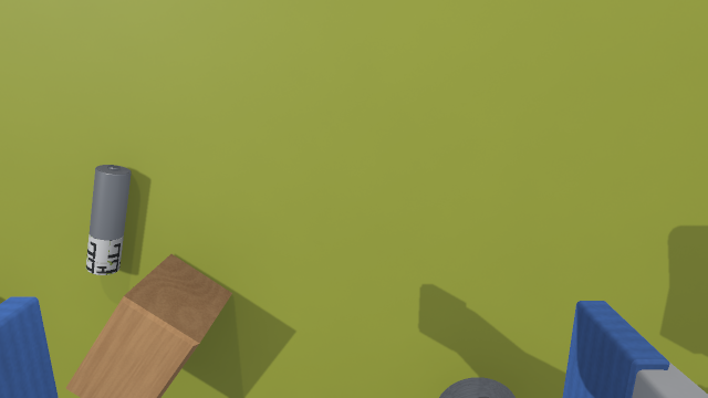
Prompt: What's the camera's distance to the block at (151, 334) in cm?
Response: Depth: 18.3 centimeters.

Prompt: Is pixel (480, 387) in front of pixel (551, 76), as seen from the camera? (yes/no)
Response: No

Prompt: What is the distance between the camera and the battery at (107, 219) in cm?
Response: Estimated at 20.6 centimeters.

